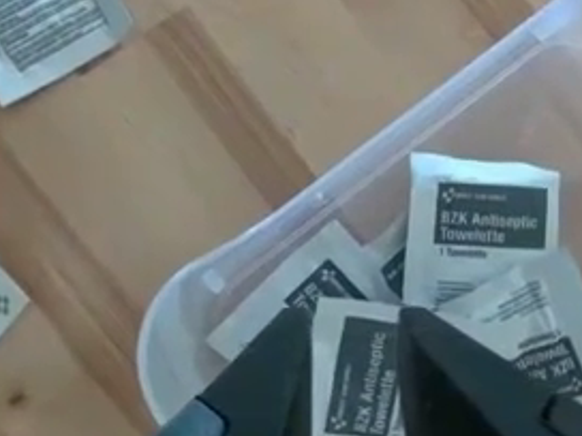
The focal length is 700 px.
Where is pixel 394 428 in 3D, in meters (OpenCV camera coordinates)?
(0.032, 0.065, 0.215)

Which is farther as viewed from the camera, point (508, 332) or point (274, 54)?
point (274, 54)

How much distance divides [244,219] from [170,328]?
43 mm

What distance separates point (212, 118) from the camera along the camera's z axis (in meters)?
0.236

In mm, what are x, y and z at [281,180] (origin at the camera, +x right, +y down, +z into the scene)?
(-3, -13, 236)

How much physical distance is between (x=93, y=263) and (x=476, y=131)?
13.7 centimetres

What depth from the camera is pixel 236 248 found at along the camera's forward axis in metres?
0.233

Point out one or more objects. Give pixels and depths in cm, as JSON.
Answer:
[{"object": "white packet", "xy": [356, 390], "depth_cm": 21.3}]

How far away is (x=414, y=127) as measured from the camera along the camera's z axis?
0.789 ft

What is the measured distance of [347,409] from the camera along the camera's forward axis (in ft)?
0.700

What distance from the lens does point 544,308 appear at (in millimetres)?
220

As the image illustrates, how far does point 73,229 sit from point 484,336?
137 mm

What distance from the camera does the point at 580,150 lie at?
24.5 centimetres

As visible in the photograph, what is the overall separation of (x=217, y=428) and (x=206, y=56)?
0.187m

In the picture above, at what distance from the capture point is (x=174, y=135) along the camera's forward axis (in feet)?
0.769

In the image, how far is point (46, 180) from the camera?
0.754 feet

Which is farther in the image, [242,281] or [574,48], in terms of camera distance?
[574,48]
